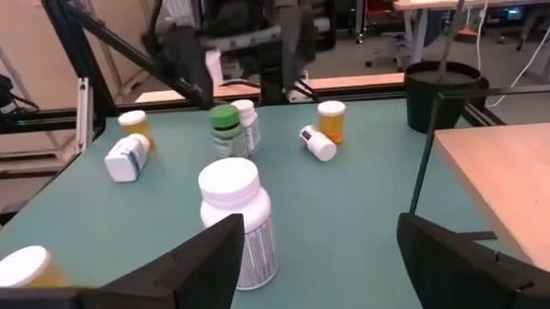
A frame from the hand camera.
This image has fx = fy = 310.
object width the white cap at <229, 178>: 5 cm
the white cap at <229, 178> depth estimate: 26 cm
